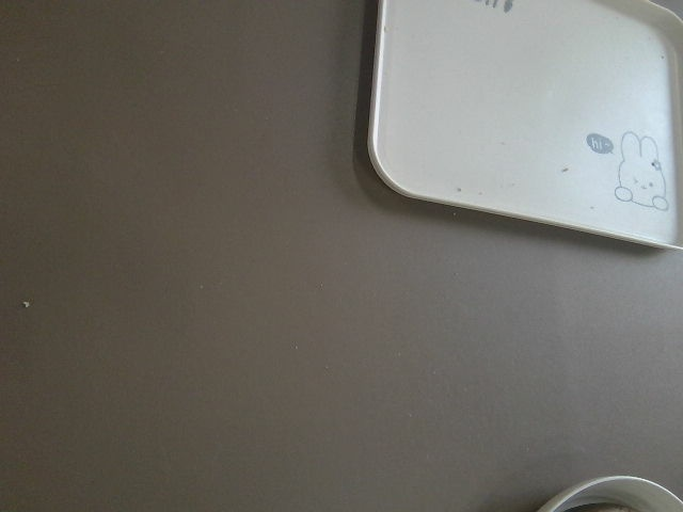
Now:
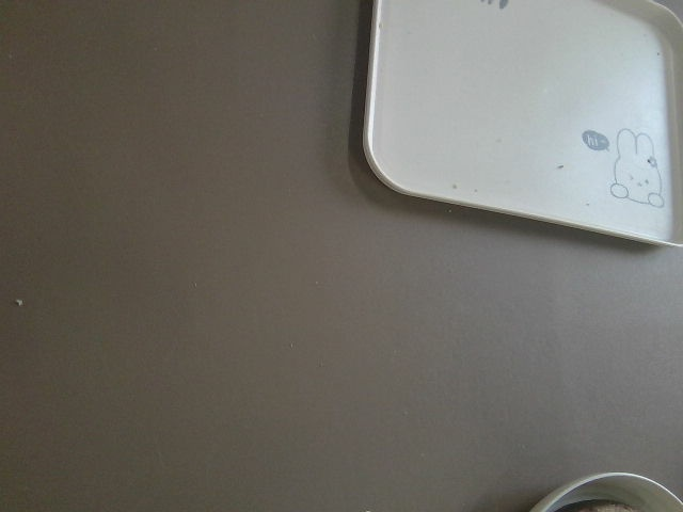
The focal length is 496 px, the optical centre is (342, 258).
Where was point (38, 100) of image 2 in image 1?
[46, 103]
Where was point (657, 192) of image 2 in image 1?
[662, 195]
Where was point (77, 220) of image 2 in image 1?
[83, 222]
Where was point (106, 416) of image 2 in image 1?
[111, 418]
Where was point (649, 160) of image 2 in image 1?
[653, 163]
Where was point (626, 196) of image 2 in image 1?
[631, 199]
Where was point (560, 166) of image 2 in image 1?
[565, 169]
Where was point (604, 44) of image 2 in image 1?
[608, 47]
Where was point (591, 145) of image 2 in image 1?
[596, 148]
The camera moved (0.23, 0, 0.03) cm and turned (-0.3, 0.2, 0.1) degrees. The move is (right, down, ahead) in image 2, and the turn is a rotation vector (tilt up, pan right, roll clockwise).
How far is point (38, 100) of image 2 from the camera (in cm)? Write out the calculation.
Match in image 1: (46, 103)
Lens distortion: small
Corrected for the turn = (46, 103) rotated by (0.3, -0.2, -0.1) degrees = (43, 100)
Shift in x = 43 − 38 = 5 px, too small to triangulate
Estimated depth ≈ 25.9 cm
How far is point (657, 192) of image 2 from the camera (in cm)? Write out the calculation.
Match in image 1: (662, 195)
Lens distortion: small
Corrected for the turn = (662, 195) rotated by (0.3, -0.2, -0.1) degrees = (660, 192)
Shift in x = 660 − 657 = 3 px, too small to triangulate
Estimated depth ≈ 41.7 cm
